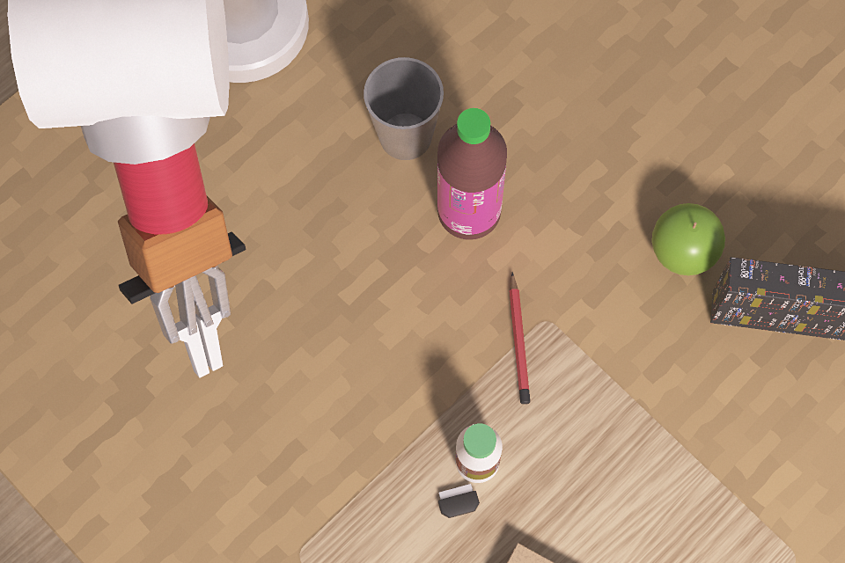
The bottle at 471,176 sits 1.38 m from the camera.
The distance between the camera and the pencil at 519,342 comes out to 1.48 m.
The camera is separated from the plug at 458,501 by 1.43 m.
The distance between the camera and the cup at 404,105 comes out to 1.56 m.
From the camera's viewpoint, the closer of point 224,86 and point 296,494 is point 224,86.
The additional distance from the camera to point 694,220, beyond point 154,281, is 0.43 m.
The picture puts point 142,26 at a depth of 0.89 m.
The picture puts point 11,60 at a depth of 2.66 m.
